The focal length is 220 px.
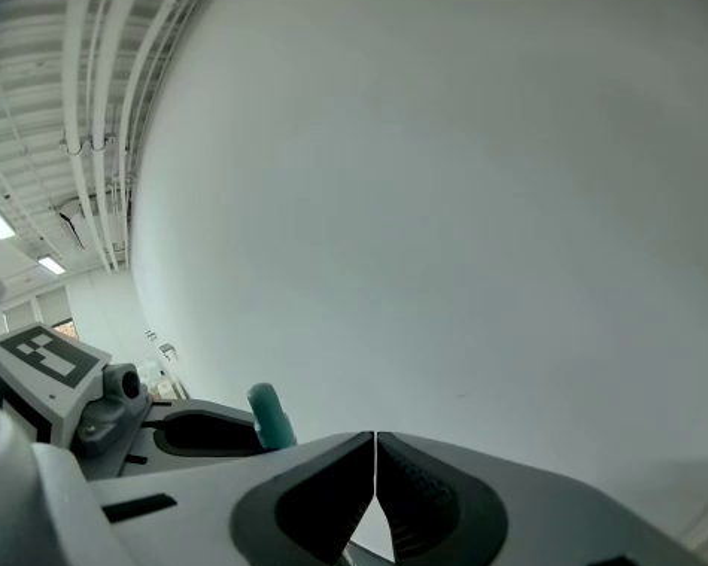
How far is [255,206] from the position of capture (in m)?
0.401

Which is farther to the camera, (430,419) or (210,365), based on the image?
(210,365)

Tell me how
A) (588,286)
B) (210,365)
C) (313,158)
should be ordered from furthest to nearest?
(210,365), (313,158), (588,286)

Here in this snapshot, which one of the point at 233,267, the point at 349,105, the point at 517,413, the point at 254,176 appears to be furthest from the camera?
the point at 233,267

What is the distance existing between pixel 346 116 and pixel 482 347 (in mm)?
323

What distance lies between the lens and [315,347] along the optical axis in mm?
371

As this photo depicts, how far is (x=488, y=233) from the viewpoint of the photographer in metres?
0.193

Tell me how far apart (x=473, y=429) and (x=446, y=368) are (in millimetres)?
97

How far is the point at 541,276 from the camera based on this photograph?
16.7cm

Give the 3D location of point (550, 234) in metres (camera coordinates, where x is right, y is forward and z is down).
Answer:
(0.172, 0.157, -0.049)

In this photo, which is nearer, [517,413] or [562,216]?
[562,216]

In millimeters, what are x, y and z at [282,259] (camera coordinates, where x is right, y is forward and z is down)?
(-121, 379, -40)

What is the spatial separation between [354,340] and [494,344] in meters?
0.188

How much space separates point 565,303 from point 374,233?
0.708 ft

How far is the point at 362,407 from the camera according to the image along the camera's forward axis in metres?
0.333

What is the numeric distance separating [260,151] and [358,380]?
427 mm

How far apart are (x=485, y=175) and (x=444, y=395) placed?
0.832ft

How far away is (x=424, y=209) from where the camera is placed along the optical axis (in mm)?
227

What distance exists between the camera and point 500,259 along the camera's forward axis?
0.189 meters

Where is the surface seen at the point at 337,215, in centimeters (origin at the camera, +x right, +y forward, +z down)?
(-2.2, 29.5, -8.9)

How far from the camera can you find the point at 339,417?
37.7 centimetres

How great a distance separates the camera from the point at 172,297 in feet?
3.168

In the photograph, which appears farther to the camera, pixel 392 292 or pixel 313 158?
pixel 313 158
